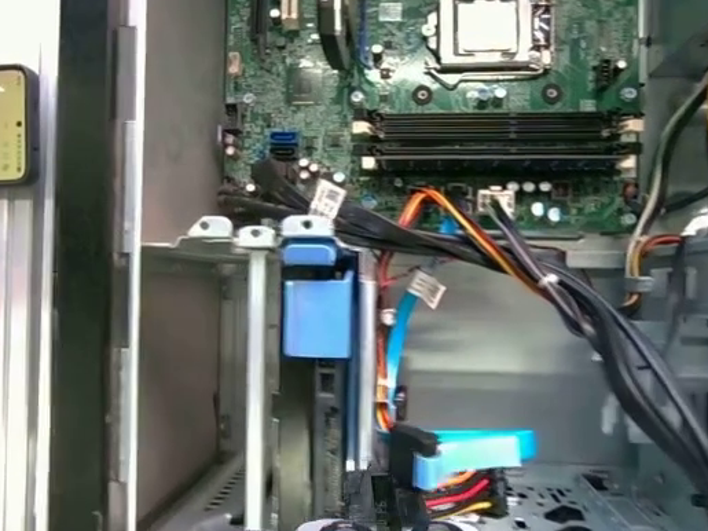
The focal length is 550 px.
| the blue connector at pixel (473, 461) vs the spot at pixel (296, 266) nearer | the blue connector at pixel (473, 461) |
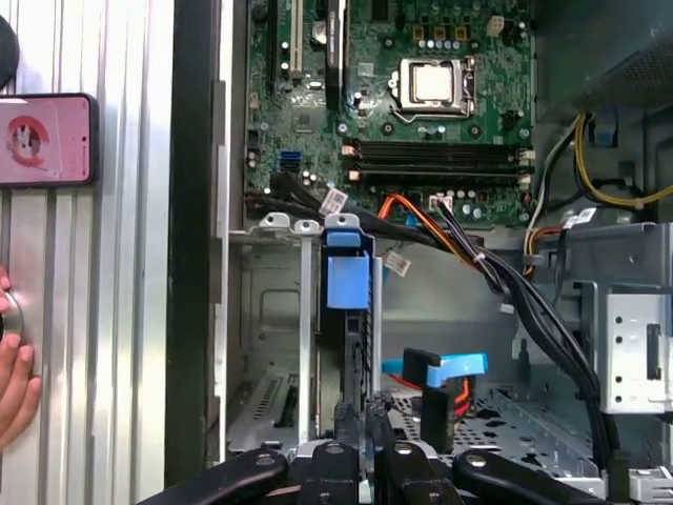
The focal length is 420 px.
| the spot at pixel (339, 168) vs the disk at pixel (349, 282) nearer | the disk at pixel (349, 282) |
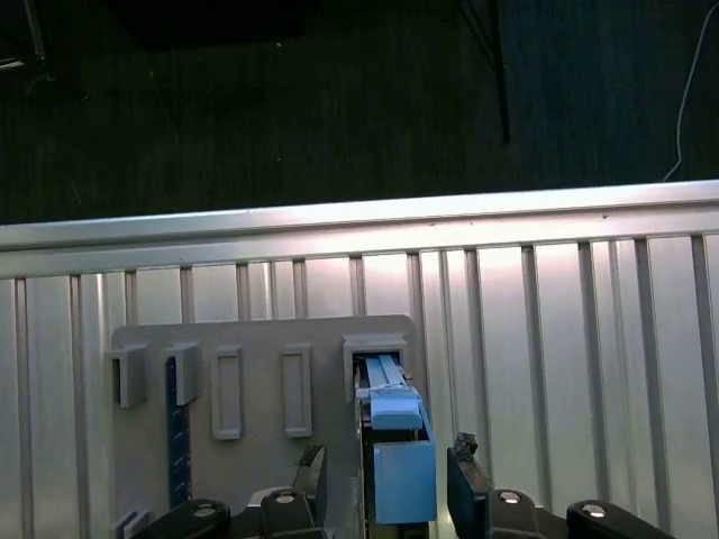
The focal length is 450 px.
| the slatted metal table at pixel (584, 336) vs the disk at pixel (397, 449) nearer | the disk |
